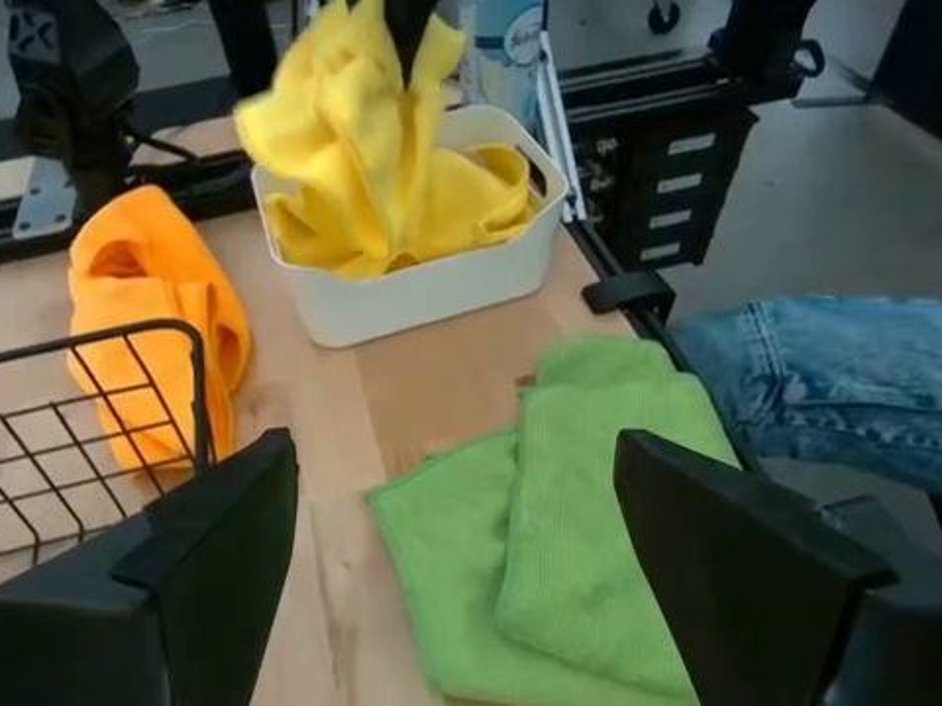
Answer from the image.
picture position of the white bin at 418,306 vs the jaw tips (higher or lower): Higher.
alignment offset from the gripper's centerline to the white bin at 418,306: Right: 0.1 cm; down: 5.9 cm.
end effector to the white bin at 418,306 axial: 32.3 cm.
